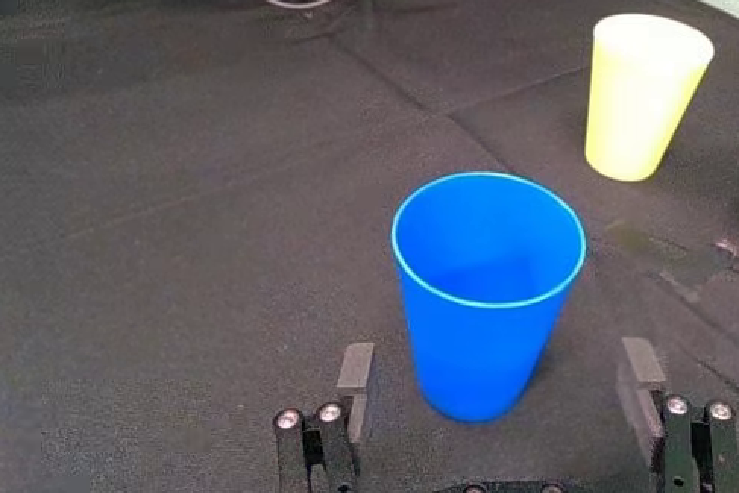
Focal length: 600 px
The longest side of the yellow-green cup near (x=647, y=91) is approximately 9.6cm.
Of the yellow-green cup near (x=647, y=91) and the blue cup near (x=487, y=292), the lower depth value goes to the blue cup.
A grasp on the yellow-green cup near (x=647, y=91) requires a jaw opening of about 5.4cm.
